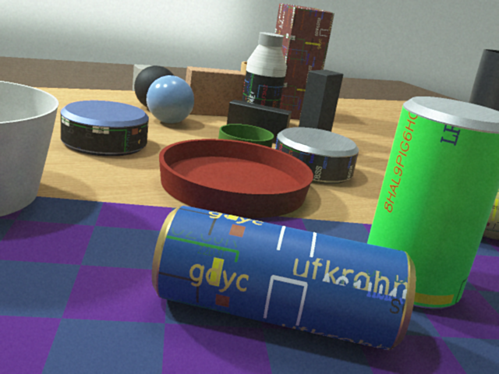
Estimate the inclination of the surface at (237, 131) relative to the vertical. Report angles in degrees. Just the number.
0

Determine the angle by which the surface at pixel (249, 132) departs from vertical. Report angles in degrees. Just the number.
0

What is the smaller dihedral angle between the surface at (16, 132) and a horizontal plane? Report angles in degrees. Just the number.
81

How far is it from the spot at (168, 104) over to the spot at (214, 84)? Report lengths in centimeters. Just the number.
10.3

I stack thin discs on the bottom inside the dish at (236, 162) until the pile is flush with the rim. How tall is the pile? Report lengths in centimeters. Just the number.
1.7

